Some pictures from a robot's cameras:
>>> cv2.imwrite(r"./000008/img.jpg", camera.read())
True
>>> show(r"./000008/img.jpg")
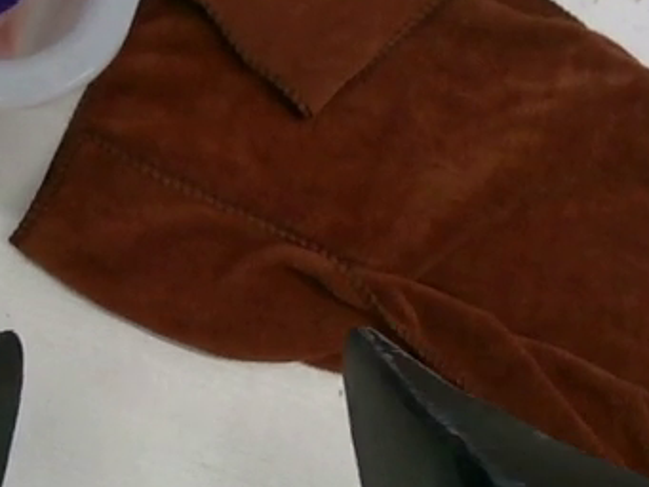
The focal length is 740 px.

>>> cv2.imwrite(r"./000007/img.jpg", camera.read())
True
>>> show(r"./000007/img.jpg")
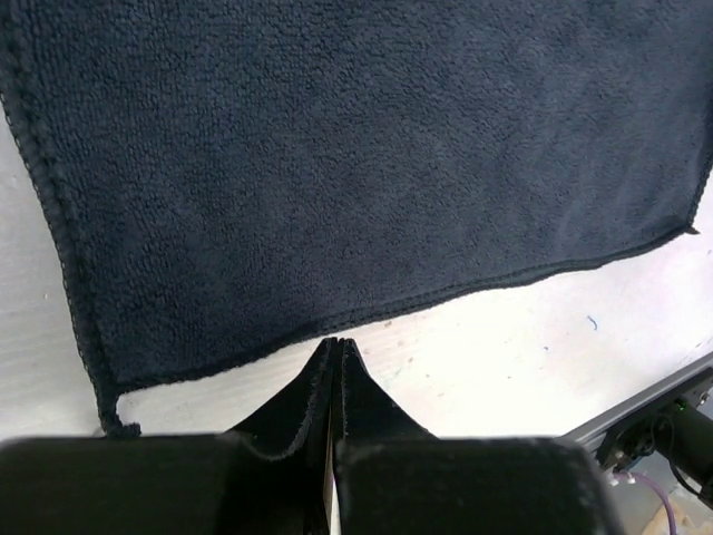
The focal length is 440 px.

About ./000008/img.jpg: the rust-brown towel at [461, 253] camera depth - 344 mm
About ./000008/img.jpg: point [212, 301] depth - 303 mm
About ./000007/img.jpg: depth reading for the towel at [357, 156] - 137 mm
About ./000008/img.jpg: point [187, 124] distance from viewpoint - 306 mm
